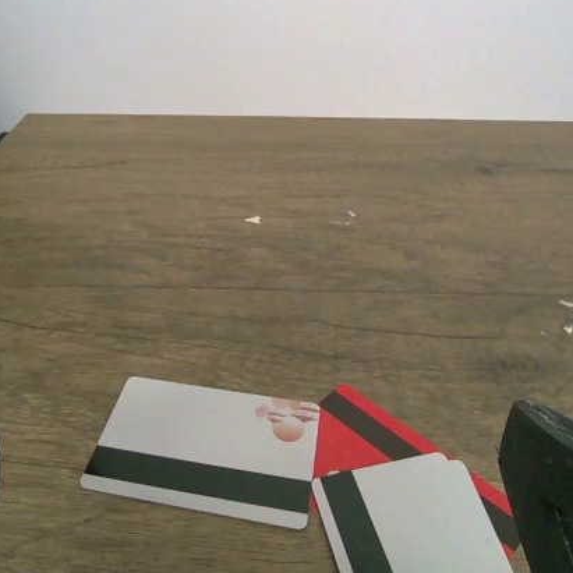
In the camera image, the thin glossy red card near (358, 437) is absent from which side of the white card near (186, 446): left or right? Left
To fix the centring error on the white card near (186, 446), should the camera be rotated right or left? Left
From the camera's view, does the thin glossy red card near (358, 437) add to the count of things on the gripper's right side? Yes
